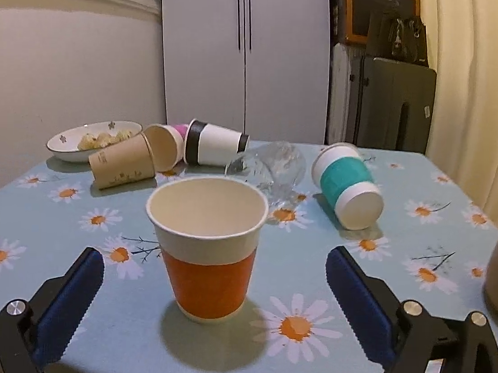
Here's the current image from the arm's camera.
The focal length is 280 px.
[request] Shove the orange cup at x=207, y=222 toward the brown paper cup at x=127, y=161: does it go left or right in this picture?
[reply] left
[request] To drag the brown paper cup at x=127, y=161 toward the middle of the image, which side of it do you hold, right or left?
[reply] right
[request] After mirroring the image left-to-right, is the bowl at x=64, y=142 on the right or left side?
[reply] right
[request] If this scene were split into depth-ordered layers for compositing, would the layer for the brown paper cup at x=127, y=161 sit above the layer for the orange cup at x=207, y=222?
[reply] no
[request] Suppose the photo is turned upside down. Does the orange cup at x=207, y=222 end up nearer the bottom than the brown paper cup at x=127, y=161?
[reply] no
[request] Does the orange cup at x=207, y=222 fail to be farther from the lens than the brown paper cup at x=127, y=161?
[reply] yes
